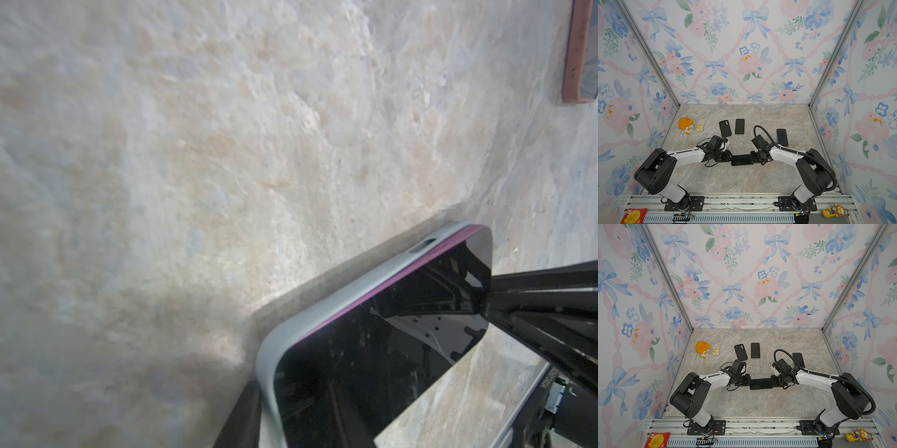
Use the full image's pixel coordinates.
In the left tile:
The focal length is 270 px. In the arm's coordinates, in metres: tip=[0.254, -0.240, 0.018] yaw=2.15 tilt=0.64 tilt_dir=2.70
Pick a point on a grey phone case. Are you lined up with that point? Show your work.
Grey phone case: pixel (268, 369)
Spot straight below the gripper: (292, 396)
Error right in the image ≈ -0.010 m
Error up in the image ≈ 0.012 m
Image right, in the arm's axes = (cos(yaw), sin(yaw)) = (cos(2.15), sin(2.15)) = (-0.547, 0.837)
Image up, in the arm's axes = (-sin(yaw), cos(yaw)) = (-0.837, -0.547)
Move = error right · image right + error up · image up = -0.010 · (-0.547, 0.837) + 0.012 · (-0.837, -0.547) = (-0.005, -0.015) m
New position = tip + move = (0.254, -0.240) + (-0.005, -0.015) = (0.249, -0.255) m
Distance to move = √((-0.005)² + (-0.015)²) = 0.016 m
Lined up (within 0.02 m)? 0.016 < 0.02, so yes
